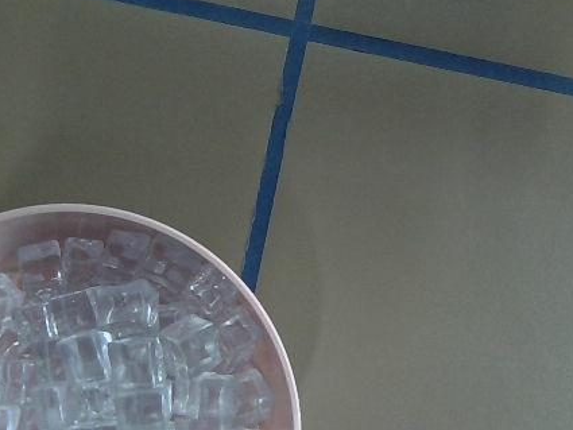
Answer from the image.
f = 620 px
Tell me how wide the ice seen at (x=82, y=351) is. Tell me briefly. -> Measured across, the ice seen at (x=82, y=351) comes to 2.3 centimeters.
